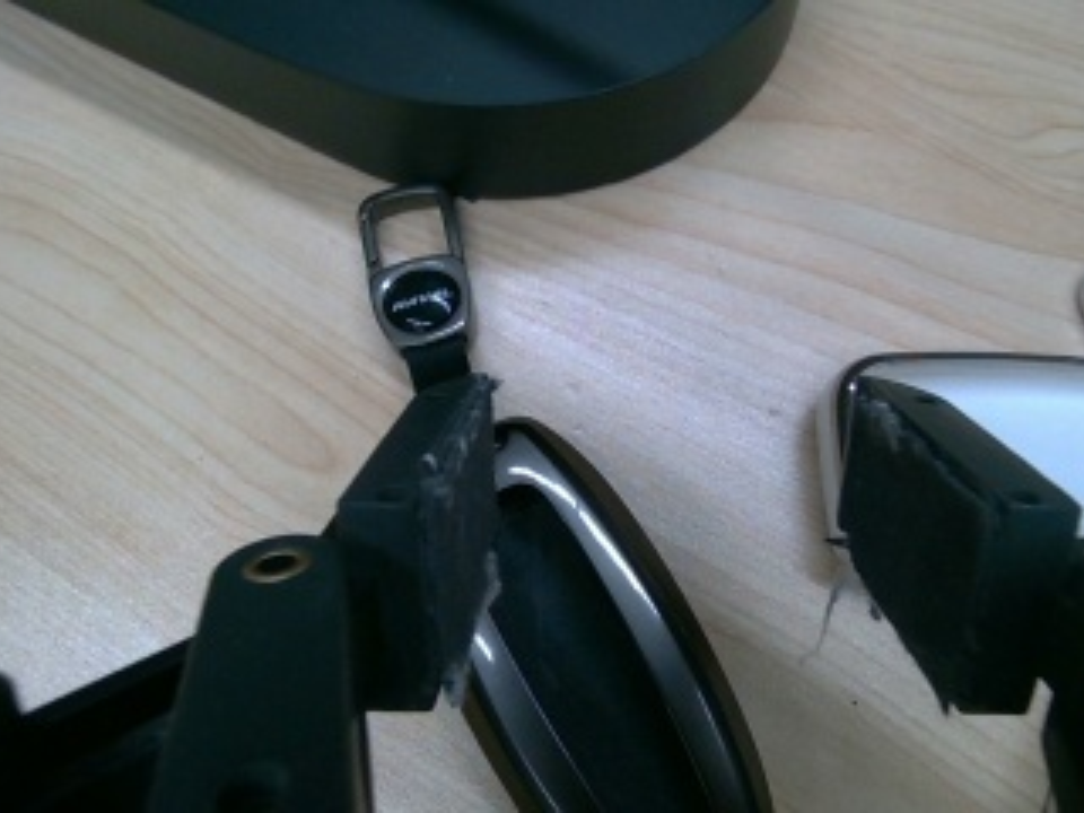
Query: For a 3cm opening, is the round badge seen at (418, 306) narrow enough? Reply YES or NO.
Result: YES
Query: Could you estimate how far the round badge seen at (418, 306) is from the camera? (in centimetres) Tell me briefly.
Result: The round badge seen at (418, 306) sits about 15.0cm away.
